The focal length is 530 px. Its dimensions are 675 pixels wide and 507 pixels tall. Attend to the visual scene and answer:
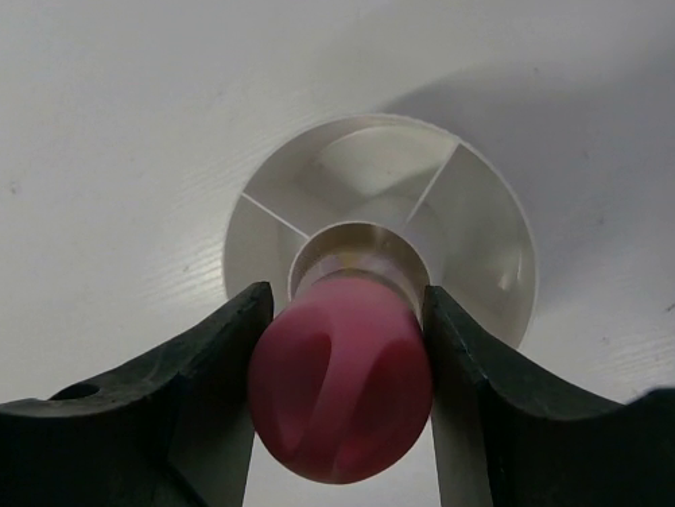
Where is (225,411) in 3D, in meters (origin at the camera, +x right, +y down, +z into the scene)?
(-0.021, 0.030, 0.104)

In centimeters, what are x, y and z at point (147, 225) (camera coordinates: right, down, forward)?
(-13.2, -1.9, 37.5)

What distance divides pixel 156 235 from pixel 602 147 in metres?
0.292

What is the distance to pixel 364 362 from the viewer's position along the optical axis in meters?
0.109

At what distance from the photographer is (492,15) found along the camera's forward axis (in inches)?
11.35

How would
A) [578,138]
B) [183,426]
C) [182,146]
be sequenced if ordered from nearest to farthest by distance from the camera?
[183,426], [578,138], [182,146]

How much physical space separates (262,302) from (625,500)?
4.14 inches

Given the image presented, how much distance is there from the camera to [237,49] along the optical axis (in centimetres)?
33.1

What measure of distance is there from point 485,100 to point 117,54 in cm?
24.3

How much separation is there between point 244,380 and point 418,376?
3.8 centimetres

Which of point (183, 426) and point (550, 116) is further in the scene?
point (550, 116)

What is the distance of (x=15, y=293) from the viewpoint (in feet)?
1.370

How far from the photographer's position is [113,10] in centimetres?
34.8

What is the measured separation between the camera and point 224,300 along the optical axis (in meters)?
0.371

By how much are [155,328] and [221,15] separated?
0.722 feet

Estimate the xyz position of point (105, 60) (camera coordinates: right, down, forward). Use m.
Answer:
(-0.156, -0.130, 0.357)

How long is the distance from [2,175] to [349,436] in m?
0.396

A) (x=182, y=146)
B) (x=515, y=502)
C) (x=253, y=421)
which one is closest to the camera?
(x=515, y=502)

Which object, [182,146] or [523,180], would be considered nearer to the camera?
[523,180]

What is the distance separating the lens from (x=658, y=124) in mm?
277

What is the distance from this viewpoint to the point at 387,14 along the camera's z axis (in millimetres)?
303

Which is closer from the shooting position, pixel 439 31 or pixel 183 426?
pixel 183 426

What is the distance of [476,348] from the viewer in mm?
96
